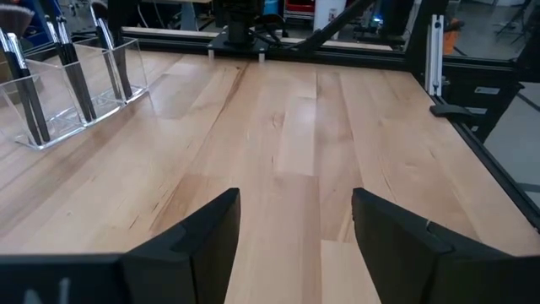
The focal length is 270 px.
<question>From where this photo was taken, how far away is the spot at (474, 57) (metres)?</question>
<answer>0.576 metres</answer>
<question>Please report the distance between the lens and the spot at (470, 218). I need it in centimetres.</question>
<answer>25.7 centimetres</answer>
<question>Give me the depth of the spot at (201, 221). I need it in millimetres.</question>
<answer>76 millimetres</answer>
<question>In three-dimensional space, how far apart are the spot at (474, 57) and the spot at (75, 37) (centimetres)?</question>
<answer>86.3 centimetres</answer>
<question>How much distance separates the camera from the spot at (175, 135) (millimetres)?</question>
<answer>343 millimetres</answer>
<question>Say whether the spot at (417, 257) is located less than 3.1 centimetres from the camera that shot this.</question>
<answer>No</answer>
